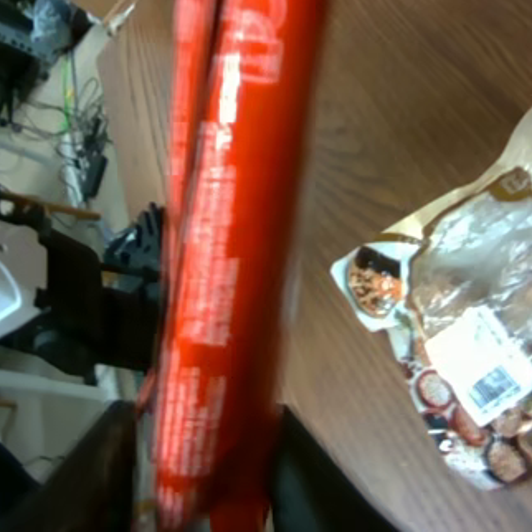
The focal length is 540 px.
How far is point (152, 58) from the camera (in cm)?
74.6
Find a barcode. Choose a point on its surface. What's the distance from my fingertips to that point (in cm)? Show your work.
Where the fingertips would meet: pixel (204, 429), depth ≈ 9.5 cm
Barcode: pixel (494, 385), depth ≈ 26.5 cm
Forward = object depth − fingertip depth = 26.5 − 9.5 = 17.0 cm
Right of the fingertips ≈ 14.4 cm
Down from the fingertips ≈ 4.2 cm
Straight-line distance = √(forward² + right² + down²) = √(17.0² + 14.4² + 4.2²) = 22.7 cm
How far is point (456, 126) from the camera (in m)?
0.355
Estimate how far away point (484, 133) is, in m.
0.338
